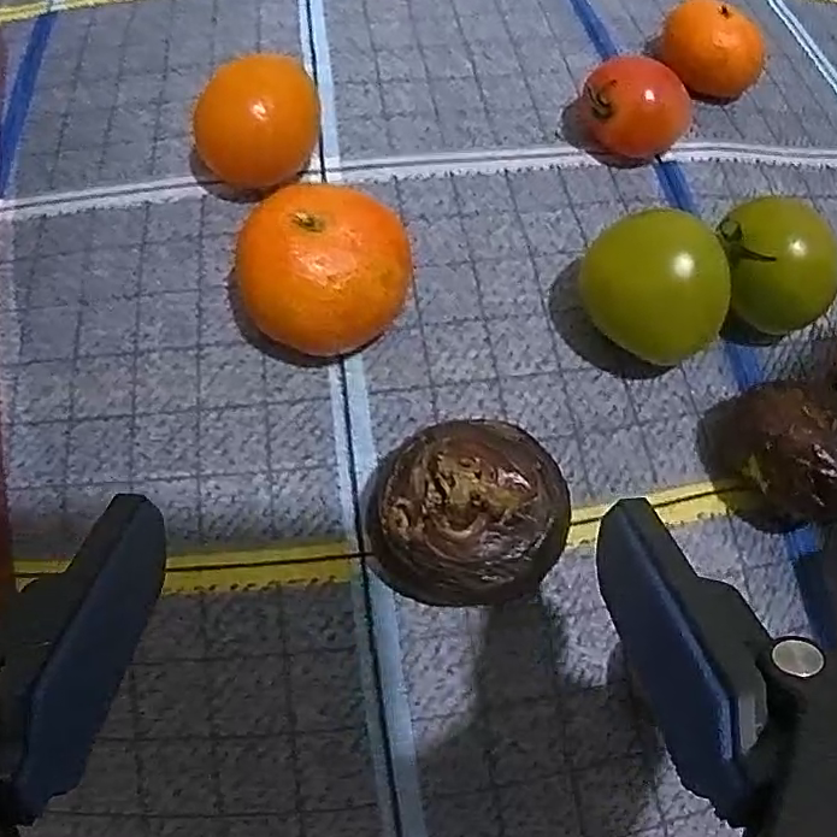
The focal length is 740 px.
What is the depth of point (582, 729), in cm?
13.1
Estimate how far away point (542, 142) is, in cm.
21.9
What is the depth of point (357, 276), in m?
0.16
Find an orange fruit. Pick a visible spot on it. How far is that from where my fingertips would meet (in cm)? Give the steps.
Where the fingertips would meet: at (375, 501), depth ~ 13.1 cm
Orange fruit: at (325, 258), depth ~ 15.7 cm
Forward = object depth - fingertip depth = 15.7 - 13.1 = 2.6 cm
Right of the fingertips ~ -1.1 cm
Down from the fingertips ~ -4.6 cm
Straight-line distance = sqrt(forward**2 + right**2 + down**2) = sqrt(2.6**2 + (-1.1)**2 + (-4.6)**2) = 5.4 cm
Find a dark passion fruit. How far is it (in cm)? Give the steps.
Location: (466, 502)
Opposite edges: (370, 512), (570, 512)
Apparent size = 570 - 370 = 200 px
True size ~ 3.9 cm
Distance = focal length * true size / apparent size = 740 * 3.9 / 200 = 14.4 cm
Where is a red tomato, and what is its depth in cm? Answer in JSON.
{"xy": [632, 111], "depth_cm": 19.8}
